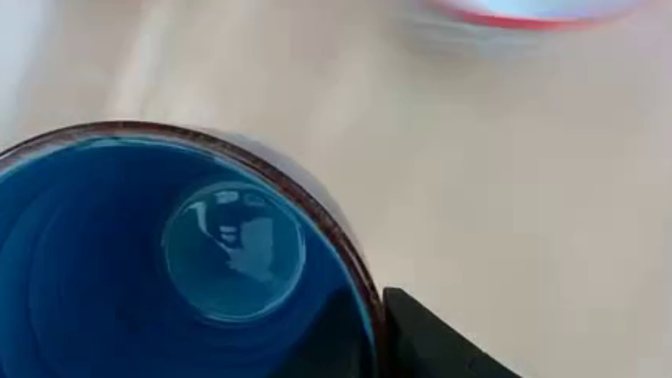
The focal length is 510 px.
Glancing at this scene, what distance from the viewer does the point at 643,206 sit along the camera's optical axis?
0.780 ft

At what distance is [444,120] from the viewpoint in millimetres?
239

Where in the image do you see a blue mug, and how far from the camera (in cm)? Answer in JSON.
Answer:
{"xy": [128, 322], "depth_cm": 13.7}

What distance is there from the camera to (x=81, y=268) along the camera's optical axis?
0.422 feet

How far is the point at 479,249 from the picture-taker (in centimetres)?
24.5

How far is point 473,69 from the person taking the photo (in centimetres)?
23.6

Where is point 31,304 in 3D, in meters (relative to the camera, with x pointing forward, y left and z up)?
(0.115, 0.073, -0.027)

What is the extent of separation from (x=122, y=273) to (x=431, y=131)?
0.154 m

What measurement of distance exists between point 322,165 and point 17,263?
152mm

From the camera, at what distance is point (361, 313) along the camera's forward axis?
0.086 m

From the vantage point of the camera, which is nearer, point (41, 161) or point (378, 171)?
point (41, 161)

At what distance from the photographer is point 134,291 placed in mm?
142

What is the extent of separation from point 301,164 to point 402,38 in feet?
0.245

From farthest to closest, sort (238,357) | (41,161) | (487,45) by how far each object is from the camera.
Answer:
(487,45) > (238,357) > (41,161)

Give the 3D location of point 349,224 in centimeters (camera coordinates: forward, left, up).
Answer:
(24.7, -0.6, -1.8)

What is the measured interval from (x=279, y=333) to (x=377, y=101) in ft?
0.425

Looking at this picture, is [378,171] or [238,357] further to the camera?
[378,171]

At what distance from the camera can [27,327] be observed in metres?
0.113
